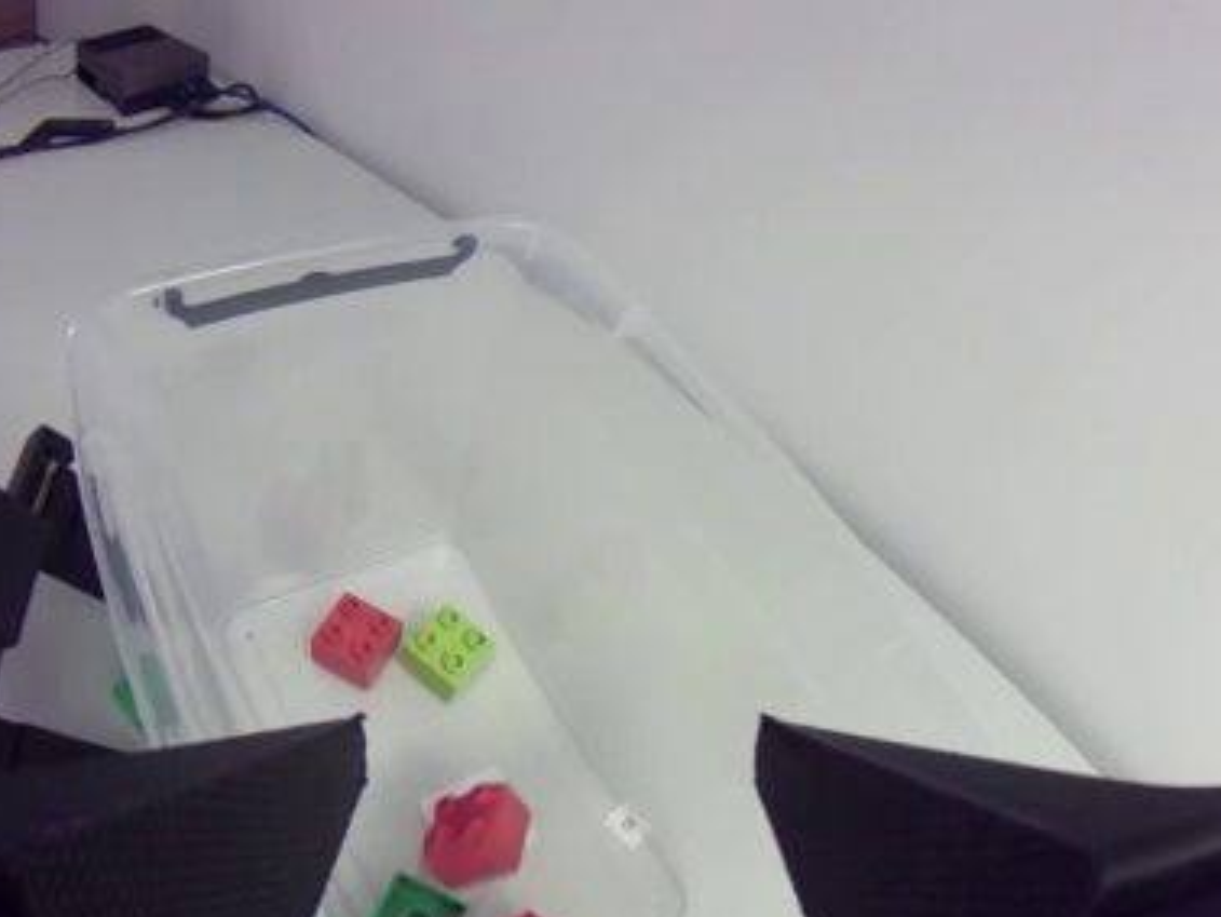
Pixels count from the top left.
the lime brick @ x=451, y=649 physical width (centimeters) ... 3.7
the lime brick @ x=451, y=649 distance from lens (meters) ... 0.327
